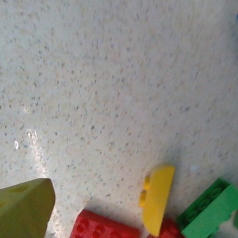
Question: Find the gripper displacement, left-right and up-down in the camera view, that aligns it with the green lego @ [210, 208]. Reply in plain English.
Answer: Needs 58mm right and 94mm down to point at the green lego @ [210, 208].

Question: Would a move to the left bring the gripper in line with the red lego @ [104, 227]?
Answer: yep

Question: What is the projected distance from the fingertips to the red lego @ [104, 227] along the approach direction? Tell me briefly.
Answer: The red lego @ [104, 227]: 62mm.

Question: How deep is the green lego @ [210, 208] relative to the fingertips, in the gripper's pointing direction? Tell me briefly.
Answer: Roughly 65mm ahead of the tips.

